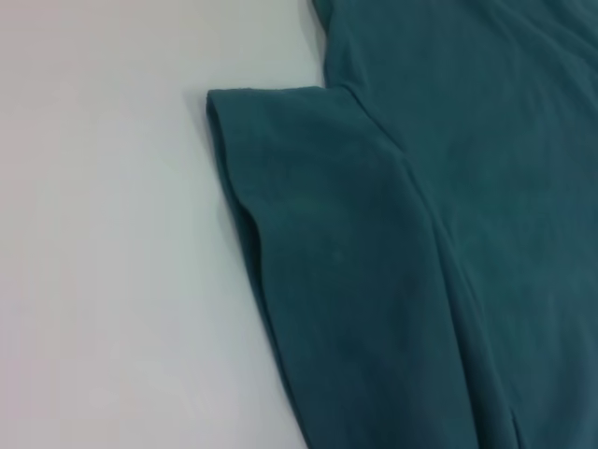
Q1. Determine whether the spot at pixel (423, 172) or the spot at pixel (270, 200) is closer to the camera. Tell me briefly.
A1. The spot at pixel (270, 200) is nearer the lens.

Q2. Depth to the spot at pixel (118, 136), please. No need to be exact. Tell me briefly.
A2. 224 mm.

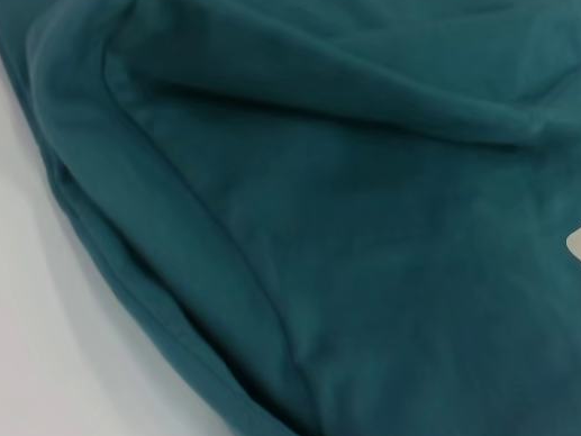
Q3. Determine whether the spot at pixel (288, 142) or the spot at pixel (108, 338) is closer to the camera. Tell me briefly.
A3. The spot at pixel (108, 338) is nearer the lens.

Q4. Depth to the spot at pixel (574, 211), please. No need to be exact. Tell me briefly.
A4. 283 mm.

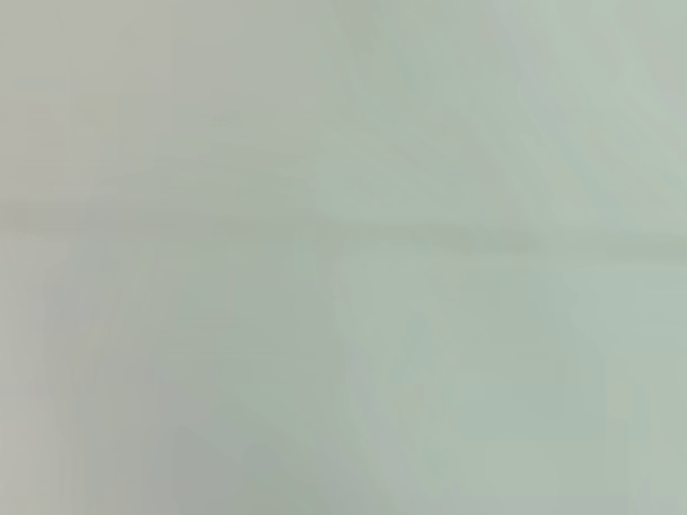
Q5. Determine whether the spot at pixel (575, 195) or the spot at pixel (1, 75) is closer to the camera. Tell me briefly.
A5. The spot at pixel (1, 75) is nearer the lens.

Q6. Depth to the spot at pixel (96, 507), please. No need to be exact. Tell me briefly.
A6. 330 mm.

